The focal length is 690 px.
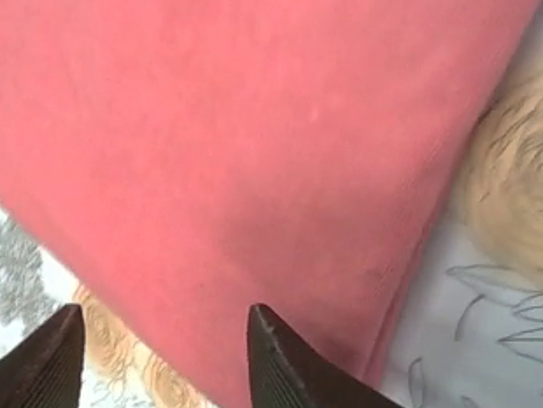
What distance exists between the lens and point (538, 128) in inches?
5.39

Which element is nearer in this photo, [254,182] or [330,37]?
[330,37]

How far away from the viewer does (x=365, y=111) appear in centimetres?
14.6

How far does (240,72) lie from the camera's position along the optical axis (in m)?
0.17

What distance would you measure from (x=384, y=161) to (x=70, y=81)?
0.394 feet

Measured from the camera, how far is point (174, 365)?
205 millimetres

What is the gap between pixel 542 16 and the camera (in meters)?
0.13

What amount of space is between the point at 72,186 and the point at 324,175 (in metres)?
0.11

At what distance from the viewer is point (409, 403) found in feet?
0.54

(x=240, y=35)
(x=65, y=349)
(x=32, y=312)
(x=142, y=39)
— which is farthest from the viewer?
(x=32, y=312)

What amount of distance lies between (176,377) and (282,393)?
125 millimetres

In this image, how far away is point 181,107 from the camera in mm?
185

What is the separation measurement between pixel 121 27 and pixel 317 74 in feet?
0.24

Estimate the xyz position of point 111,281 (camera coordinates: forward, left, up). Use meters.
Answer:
(0.219, 0.052, -0.025)

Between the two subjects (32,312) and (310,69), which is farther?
(32,312)

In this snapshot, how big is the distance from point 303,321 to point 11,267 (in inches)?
6.97

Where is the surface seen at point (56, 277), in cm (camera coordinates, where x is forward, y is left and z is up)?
(26.8, 8.6, -3.0)

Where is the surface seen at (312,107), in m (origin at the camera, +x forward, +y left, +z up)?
(0.155, -0.009, 0.021)

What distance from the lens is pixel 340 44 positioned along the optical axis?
148mm

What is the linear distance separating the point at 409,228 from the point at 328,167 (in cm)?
2.3

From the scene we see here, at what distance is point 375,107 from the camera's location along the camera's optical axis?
0.475 ft

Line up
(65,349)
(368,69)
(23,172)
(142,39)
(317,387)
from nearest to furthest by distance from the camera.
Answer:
(317,387) → (65,349) → (368,69) → (142,39) → (23,172)

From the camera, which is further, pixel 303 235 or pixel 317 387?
pixel 303 235
